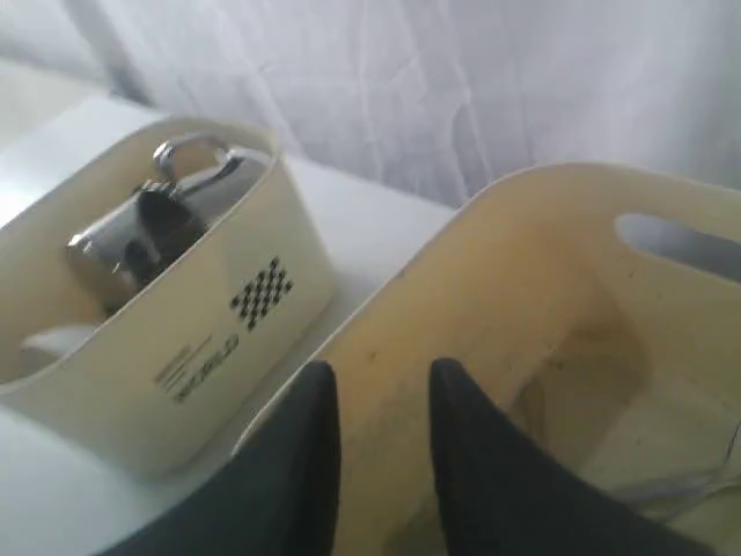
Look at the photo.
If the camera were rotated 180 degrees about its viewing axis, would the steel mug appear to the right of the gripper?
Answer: Yes.
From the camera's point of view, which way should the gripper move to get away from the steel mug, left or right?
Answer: Right.
